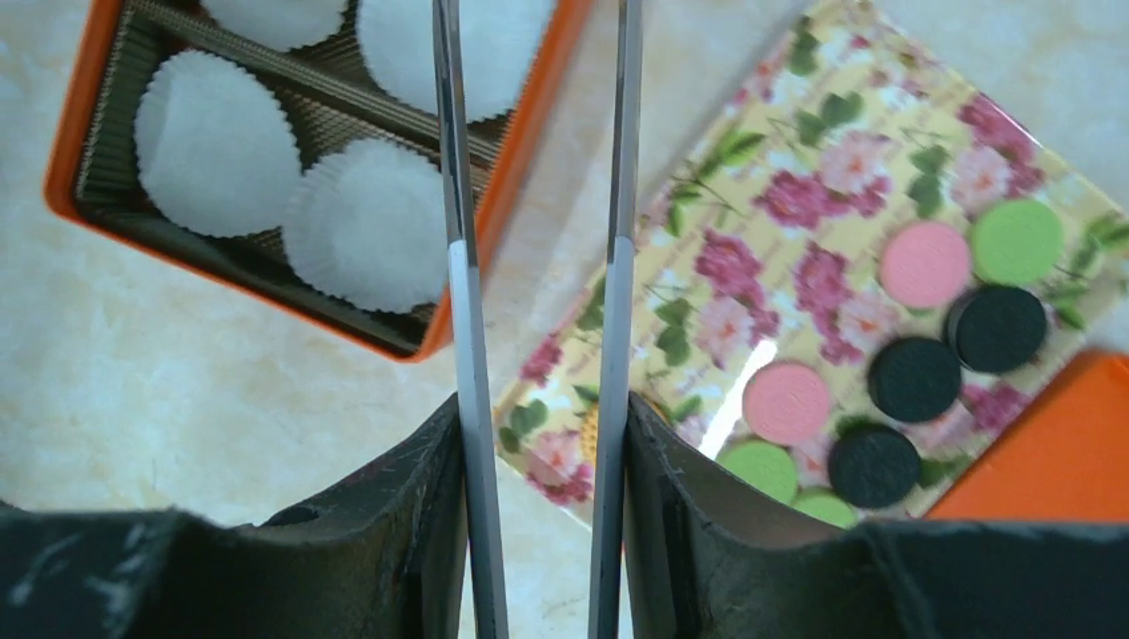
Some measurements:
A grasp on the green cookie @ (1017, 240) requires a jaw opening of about 1.8 inches.
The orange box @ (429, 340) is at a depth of 10.5 inches.
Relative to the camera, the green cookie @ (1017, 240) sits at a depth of 11.4 inches.
